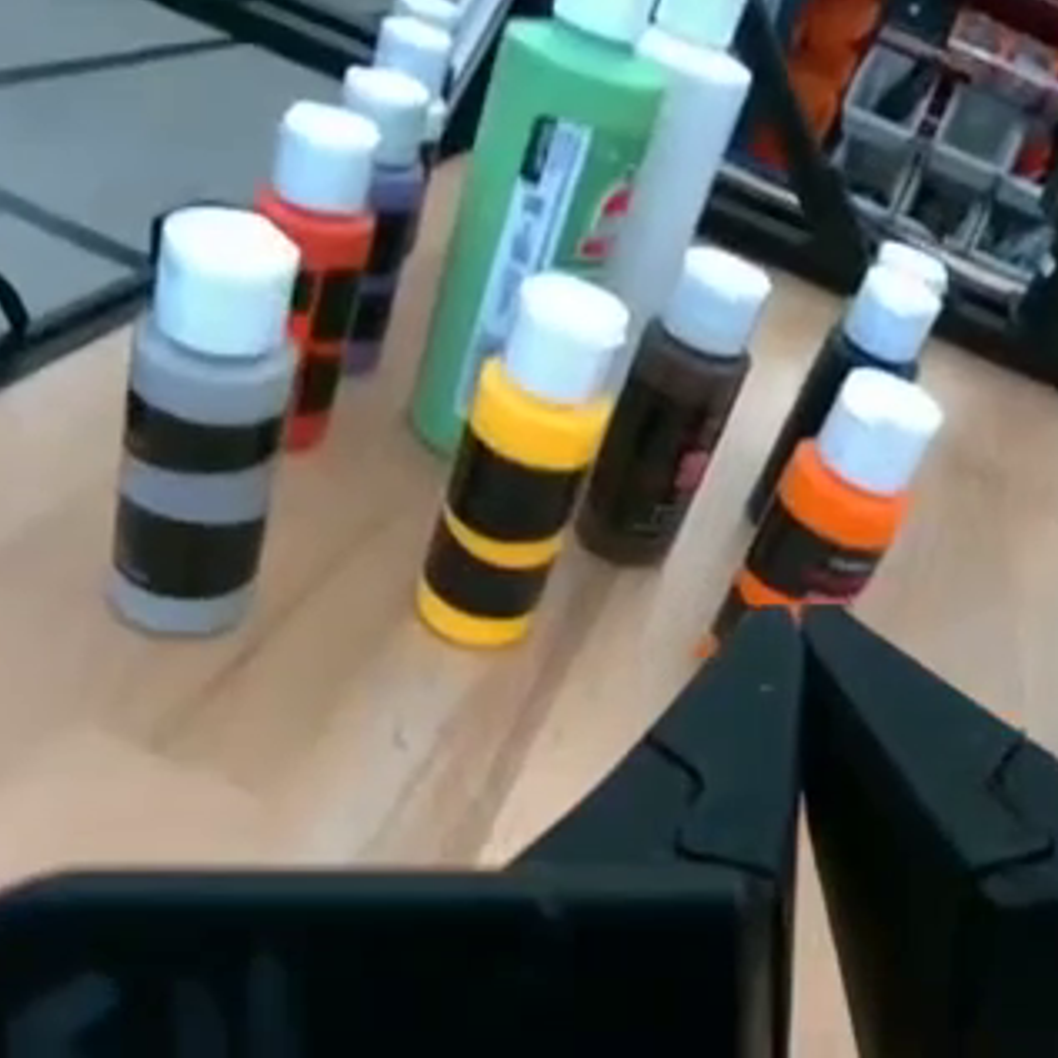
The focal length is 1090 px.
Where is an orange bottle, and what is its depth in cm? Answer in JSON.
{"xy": [315, 201], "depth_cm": 29.4}
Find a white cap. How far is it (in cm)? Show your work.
Pixel: (225, 272)
Opposite edges: (221, 356), (231, 209)
Span in the image = √((231 - 221)² + (356 - 209)²) = 147 px
Real span ≈ 3.0 cm
Depth = focal length × real span / span in the image = 1090 × 3.0 / 147 = 22.2 cm
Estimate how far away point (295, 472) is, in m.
0.32
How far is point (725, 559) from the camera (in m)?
0.37
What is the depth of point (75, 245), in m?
1.95
